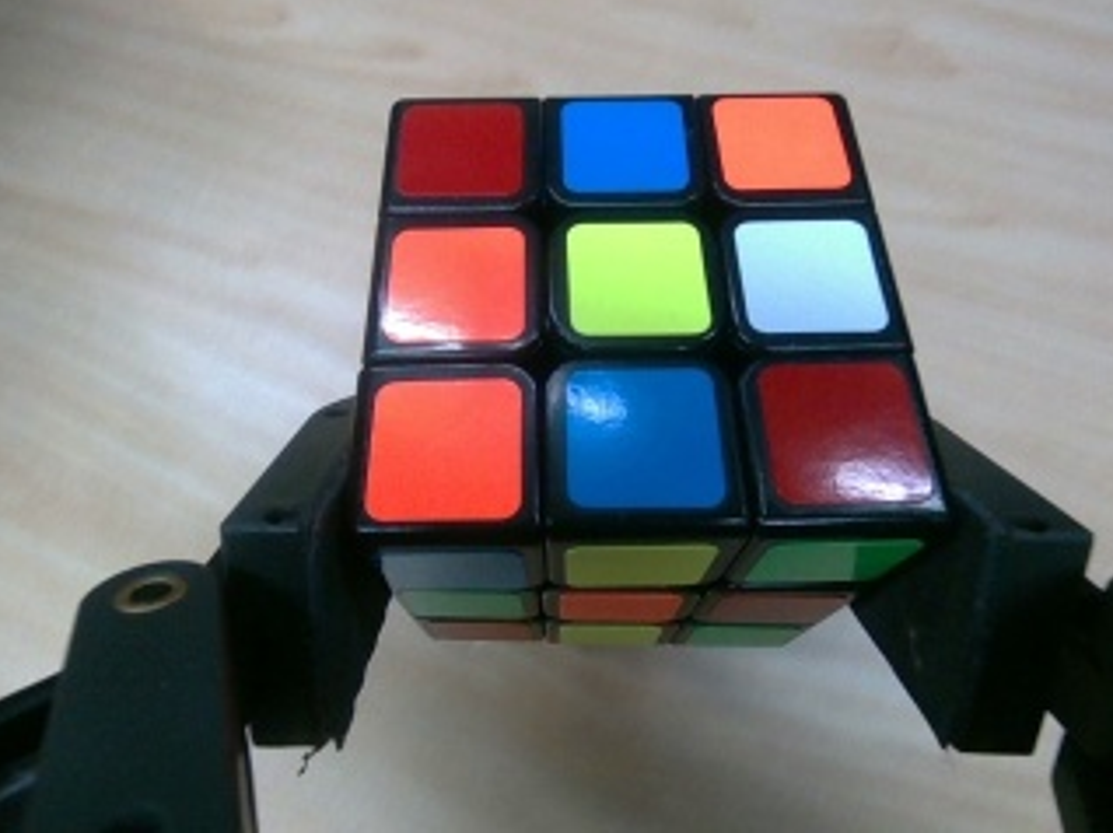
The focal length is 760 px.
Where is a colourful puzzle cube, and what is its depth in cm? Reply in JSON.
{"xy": [638, 327], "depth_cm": 7.0}
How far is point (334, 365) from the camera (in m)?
0.189
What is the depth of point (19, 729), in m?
0.060
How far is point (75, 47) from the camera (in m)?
0.244
